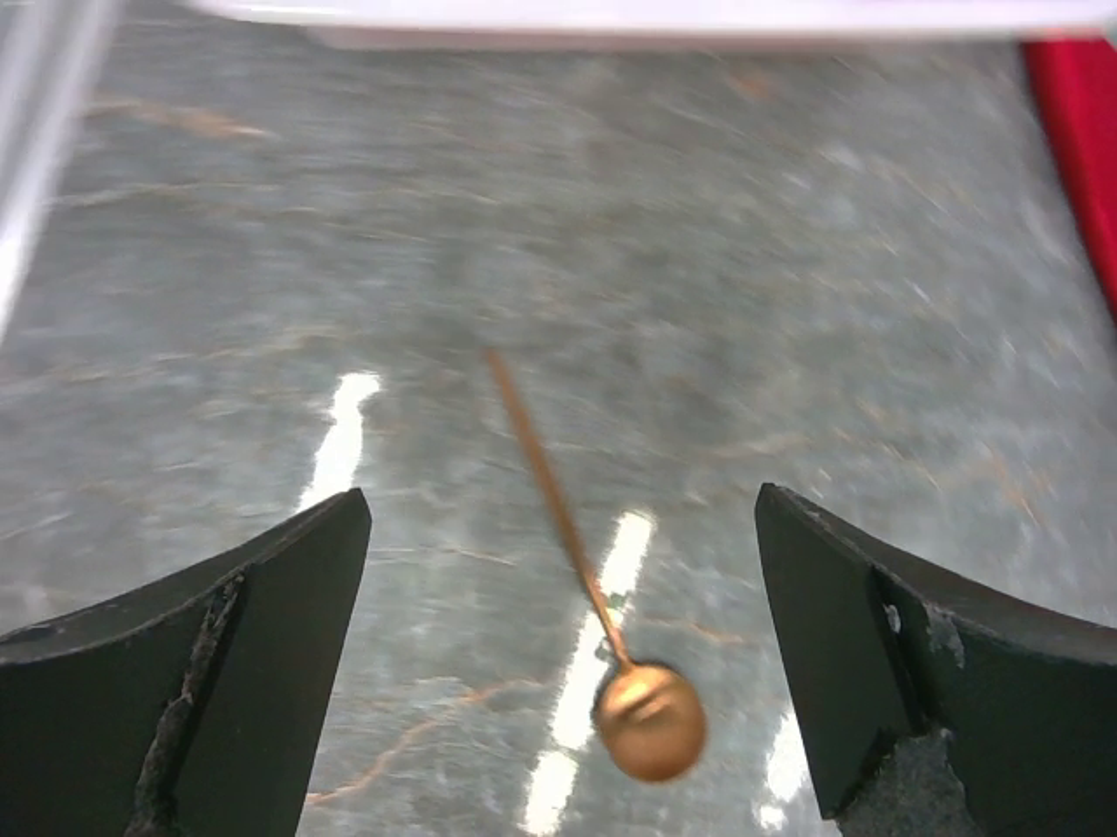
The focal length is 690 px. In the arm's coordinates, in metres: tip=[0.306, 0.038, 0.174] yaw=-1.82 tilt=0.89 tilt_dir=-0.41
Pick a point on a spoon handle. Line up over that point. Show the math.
Spoon handle: at (520, 422)
Where the gripper would land: (498, 461)
Error right in the image ≈ 0.011 m
Error up in the image ≈ 0.017 m
Image right, in the arm's axes = (cos(yaw), sin(yaw)) = (cos(-1.82), sin(-1.82)) = (-0.247, -0.969)
Image up, in the arm's axes = (-sin(yaw), cos(yaw)) = (0.969, -0.247)
Move = error right · image right + error up · image up = 0.011 · (-0.247, -0.969) + 0.017 · (0.969, -0.247) = (0.014, -0.015) m
Target = tip + move = (0.306, 0.038) + (0.014, -0.015) = (0.320, 0.023) m
Length of the move = √(0.014² + (-0.015)²) = 0.021 m
Lined up before the move (within 0.02 m)? 0.021 ≥ 0.02, so no
